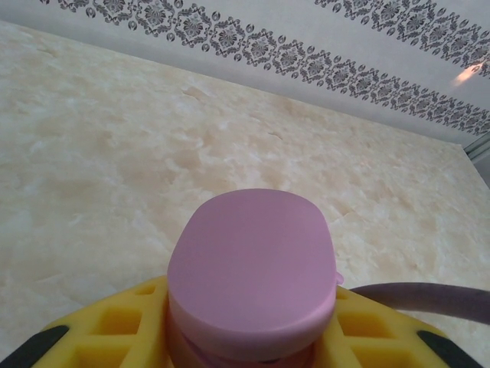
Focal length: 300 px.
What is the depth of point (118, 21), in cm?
46.2
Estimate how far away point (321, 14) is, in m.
0.489
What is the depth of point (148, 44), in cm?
49.7
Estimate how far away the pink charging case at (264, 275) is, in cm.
6.6
